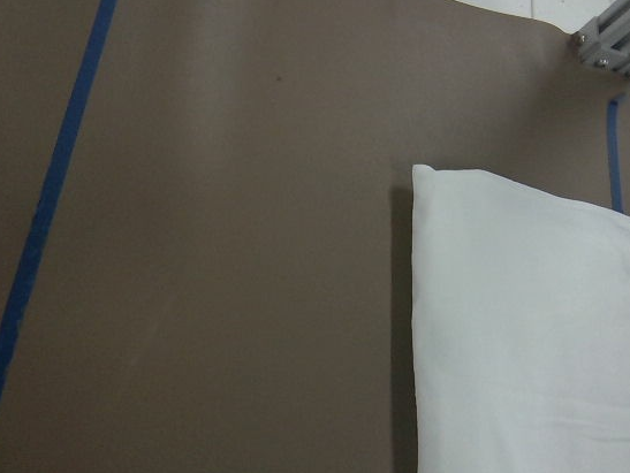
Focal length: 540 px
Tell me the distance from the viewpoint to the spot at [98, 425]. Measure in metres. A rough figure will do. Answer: 0.28 m
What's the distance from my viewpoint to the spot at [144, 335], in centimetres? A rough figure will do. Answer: 30 cm
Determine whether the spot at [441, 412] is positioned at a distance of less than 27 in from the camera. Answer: yes
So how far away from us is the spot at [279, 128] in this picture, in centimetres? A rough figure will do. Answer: 36 cm
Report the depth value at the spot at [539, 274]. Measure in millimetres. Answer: 378 mm
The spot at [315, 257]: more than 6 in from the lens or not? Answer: yes
